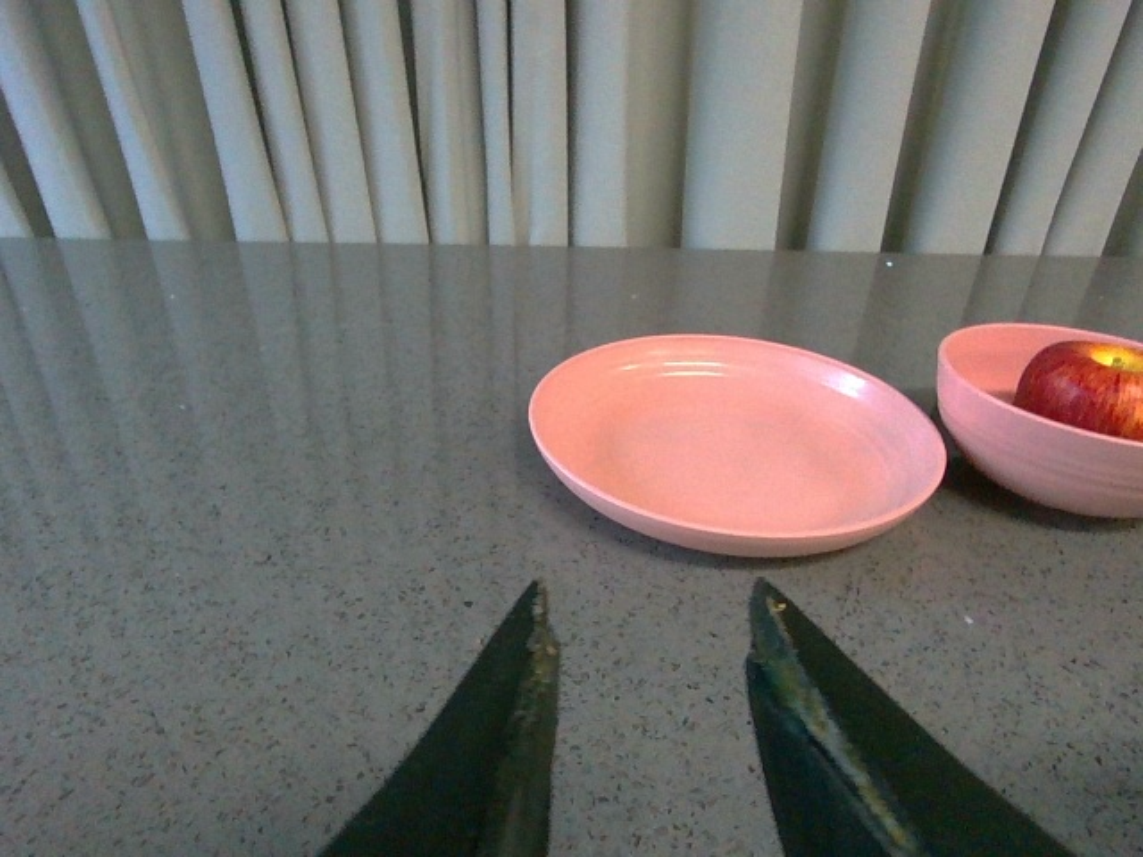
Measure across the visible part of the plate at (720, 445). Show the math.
Real size ≈ 18.8 cm
Opposite edges: (529, 420), (942, 471)
Size in the image = √((942 - 529)² + (471 - 420)²) = 416 px
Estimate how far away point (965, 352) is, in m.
0.38
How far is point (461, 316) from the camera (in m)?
0.56
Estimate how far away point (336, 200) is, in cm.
71.4
